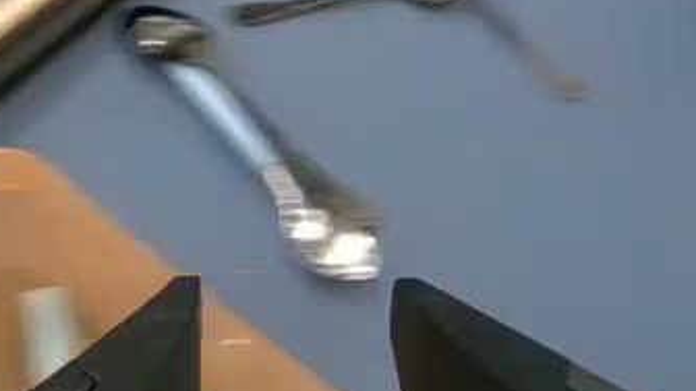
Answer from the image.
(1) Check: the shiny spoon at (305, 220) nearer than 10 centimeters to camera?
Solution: no
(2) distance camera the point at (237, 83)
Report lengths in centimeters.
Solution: around 34.8 centimeters
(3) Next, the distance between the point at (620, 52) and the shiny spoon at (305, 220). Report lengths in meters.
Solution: around 0.286 meters
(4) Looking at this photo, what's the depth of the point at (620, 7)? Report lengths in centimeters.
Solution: around 51.5 centimeters
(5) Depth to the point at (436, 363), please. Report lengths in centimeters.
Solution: around 9.0 centimeters
